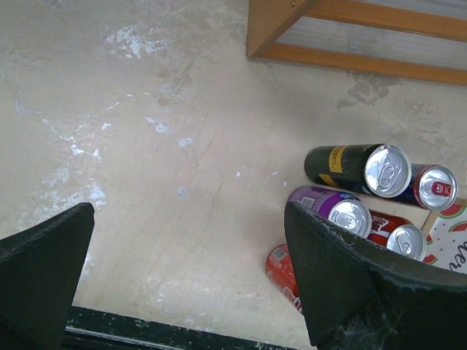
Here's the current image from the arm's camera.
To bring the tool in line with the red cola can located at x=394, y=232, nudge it right.
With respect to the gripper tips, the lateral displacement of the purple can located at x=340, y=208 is 16.0 cm to the right.
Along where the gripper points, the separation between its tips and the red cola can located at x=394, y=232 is 9.9 cm.
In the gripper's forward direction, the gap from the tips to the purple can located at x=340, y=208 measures 11.6 cm.
